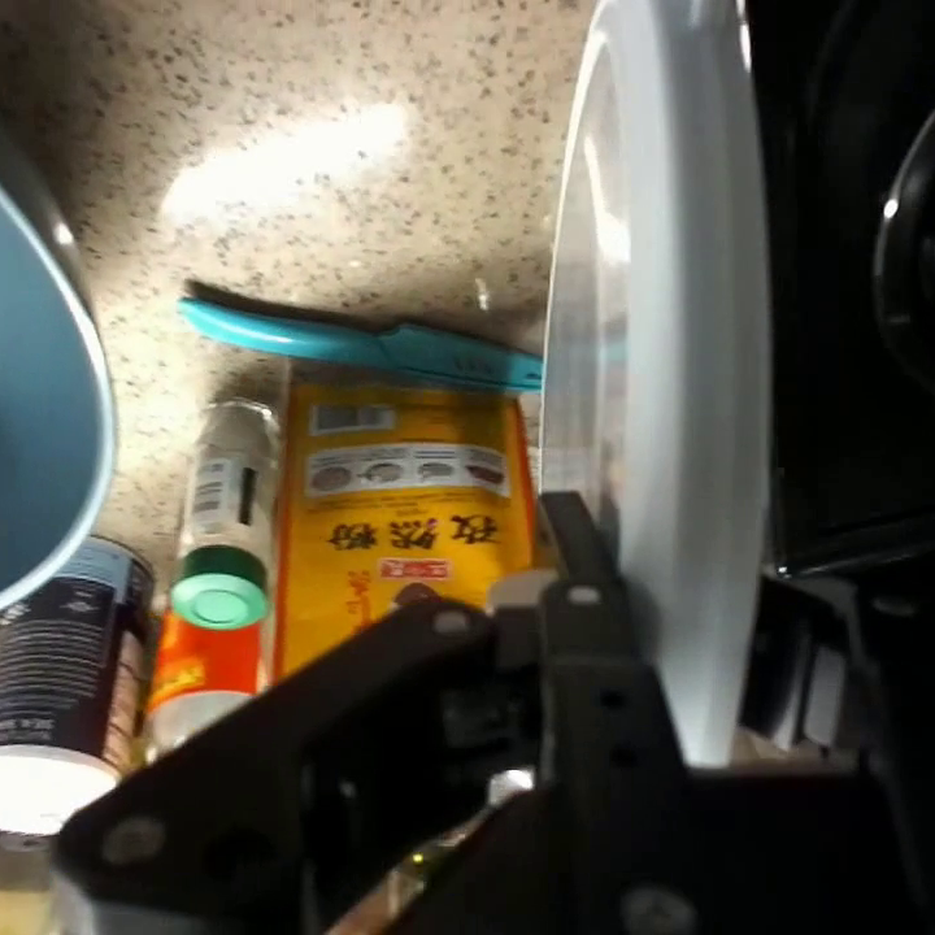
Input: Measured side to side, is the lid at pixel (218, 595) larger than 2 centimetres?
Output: yes
